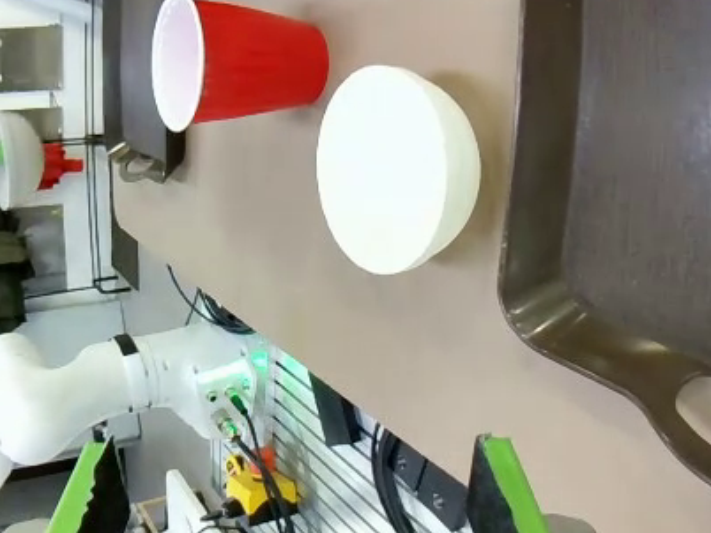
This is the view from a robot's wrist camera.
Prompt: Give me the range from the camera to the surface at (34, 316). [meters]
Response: 3.760 meters.

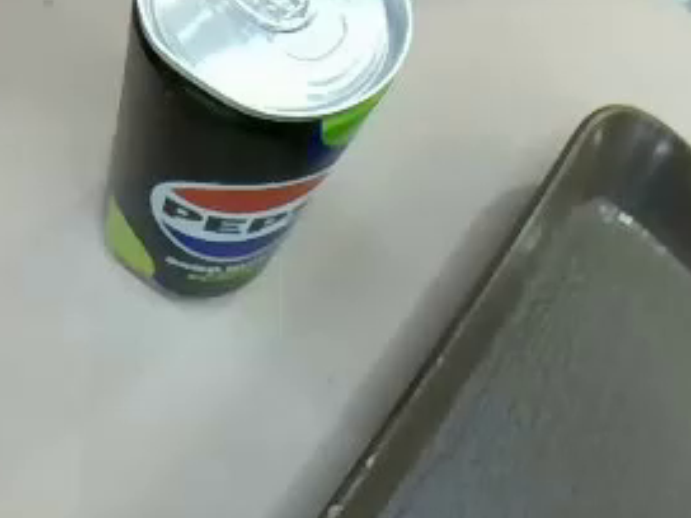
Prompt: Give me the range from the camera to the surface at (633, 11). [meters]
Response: 0.346 meters.

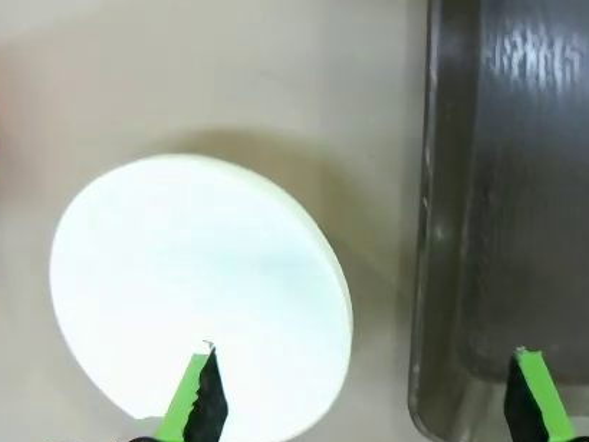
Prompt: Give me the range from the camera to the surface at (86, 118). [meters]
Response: 0.210 meters.

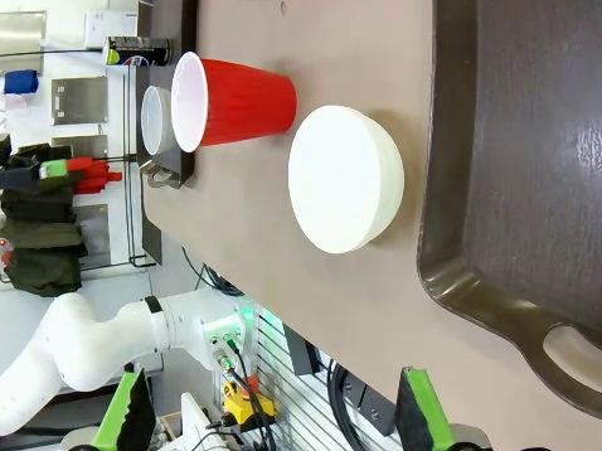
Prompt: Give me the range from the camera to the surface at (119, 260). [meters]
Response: 3.911 meters.

